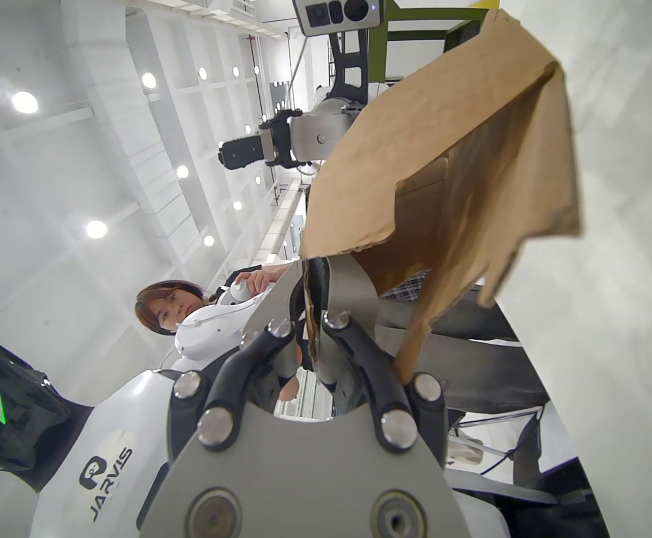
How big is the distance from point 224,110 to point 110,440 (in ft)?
20.650

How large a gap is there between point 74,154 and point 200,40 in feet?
10.560

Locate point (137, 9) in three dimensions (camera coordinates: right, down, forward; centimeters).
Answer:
(-275.7, -382.5, 330.3)

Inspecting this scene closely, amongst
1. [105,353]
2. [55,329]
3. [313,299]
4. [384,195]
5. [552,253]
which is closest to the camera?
[384,195]

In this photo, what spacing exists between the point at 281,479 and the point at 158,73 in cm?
550.2

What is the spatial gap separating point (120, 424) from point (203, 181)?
523.3cm

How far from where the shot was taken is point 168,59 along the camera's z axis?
12.563ft

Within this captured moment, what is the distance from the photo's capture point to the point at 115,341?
382.5 centimetres

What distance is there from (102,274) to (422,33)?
4.776 m

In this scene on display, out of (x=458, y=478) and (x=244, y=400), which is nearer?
(x=244, y=400)

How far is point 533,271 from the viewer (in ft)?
0.967

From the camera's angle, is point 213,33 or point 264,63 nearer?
point 213,33

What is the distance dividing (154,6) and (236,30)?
221.4 centimetres

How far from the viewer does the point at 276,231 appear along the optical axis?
6.294 meters

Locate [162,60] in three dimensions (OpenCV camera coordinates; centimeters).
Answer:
(-252.8, -322.1, 371.4)

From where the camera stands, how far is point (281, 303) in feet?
0.324

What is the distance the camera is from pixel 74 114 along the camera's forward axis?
10.277 ft

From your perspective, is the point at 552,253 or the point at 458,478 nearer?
the point at 552,253

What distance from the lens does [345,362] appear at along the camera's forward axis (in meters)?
0.081

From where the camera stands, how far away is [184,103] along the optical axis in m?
4.264

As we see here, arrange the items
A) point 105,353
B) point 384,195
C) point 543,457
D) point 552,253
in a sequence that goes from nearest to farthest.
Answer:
point 384,195 → point 552,253 → point 543,457 → point 105,353

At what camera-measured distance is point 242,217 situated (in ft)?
19.545

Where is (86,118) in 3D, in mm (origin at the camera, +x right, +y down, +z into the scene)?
(-3366, -2040, 3280)
